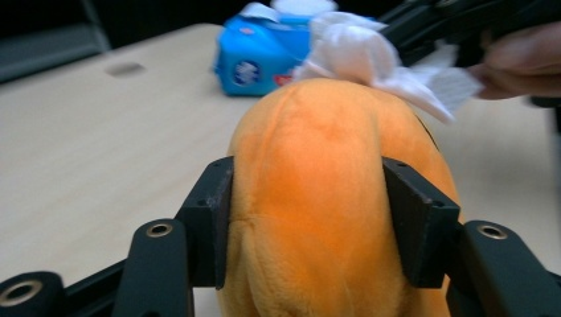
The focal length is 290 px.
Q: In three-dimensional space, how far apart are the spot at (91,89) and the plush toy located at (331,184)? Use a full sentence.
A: A straight line from the spot at (91,89) to the plush toy located at (331,184) would be 40.8 cm long.
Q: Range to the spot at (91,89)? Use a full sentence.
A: The camera is separated from the spot at (91,89) by 37.7 cm.
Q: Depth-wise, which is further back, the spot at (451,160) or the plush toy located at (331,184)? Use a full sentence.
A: Of the spot at (451,160) and the plush toy located at (331,184), the more remote from the camera is the spot at (451,160).
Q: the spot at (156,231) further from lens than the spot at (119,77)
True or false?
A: false
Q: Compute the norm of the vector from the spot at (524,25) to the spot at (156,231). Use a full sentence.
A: The real-world distance between the spot at (524,25) and the spot at (156,231) is approximately 18.1 cm.
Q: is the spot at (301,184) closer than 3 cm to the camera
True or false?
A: false
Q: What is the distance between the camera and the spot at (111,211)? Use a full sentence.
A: The range from the camera to the spot at (111,211) is 21.3 cm.
